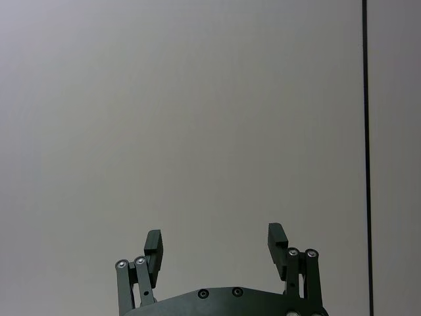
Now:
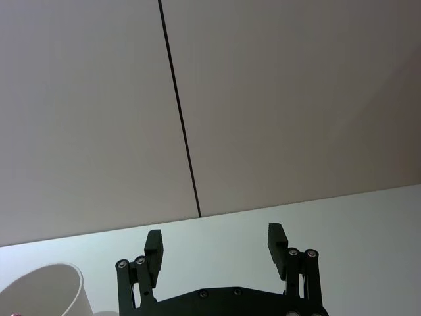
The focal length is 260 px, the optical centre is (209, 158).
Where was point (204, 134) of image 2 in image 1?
[403, 286]
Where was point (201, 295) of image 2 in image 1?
on the gripper
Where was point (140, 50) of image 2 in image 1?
[329, 170]
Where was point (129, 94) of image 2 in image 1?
[302, 218]
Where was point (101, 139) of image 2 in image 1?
[254, 264]
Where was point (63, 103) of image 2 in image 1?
[221, 217]
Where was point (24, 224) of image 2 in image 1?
out of view
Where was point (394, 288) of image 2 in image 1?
out of view
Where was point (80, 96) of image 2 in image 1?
[242, 212]
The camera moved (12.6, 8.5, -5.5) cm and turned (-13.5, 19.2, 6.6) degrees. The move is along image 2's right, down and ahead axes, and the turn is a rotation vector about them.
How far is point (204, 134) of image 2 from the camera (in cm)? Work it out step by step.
In image 1: (403, 286)
Lens distortion: small
Without the rotation = (403, 286) rotated by (13.5, -19.2, -6.6) degrees = (290, 189)
Shift in x = 290 - 204 = 86 px
Pixels from centre = 290 - 209 = 81 px
Depth = (focal length * move right - pixels from centre * move ahead) / shift = (260 * 12.6 - 81 * (-5.5)) / 86 = (3276 - (-445.5)) / 86 = 3721.5 / 86 = 43.3 cm
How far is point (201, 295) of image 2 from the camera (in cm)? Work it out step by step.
In image 1: it moves with the camera, so can't triangulate
Estimated depth ~ 11.5 cm
